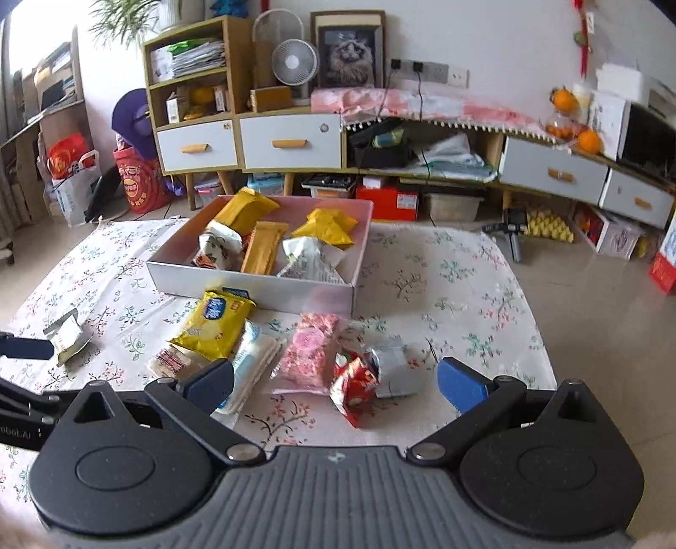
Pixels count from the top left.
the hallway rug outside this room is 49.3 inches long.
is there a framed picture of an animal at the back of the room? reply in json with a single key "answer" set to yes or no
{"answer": "yes"}
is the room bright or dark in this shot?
bright
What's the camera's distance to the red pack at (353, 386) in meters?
It's about 0.217 m away.
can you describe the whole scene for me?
a table with a floral cloth holds a shallow open box with several snack packets in it, and more wrapped packets lie on the cloth in front. dark robot parts show along the bottom of the view. behind the table there's a long low cabinet with drawers, shelves, a fan and a framed picture.
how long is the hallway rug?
49.3 inches
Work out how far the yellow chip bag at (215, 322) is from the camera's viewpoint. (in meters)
Approximately 0.282 m.
